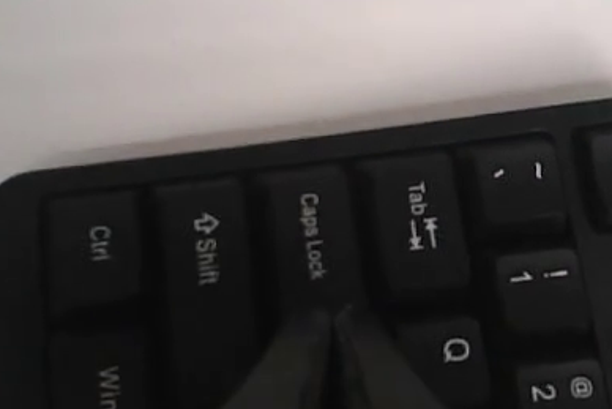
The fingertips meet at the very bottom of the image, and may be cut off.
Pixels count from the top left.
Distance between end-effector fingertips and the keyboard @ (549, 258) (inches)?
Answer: 1.8 in
